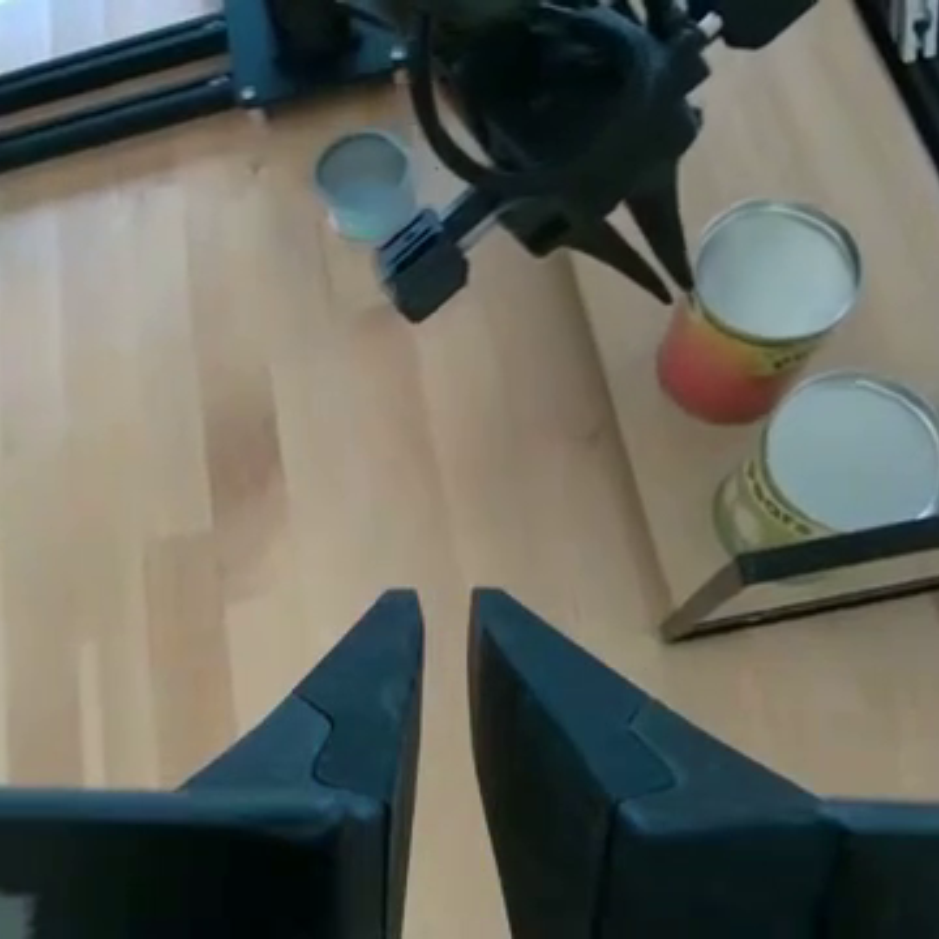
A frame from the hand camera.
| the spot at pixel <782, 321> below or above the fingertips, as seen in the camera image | above |
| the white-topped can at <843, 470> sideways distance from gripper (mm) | 176 to the right |
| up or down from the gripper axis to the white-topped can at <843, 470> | down |
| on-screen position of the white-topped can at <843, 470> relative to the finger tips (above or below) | above |
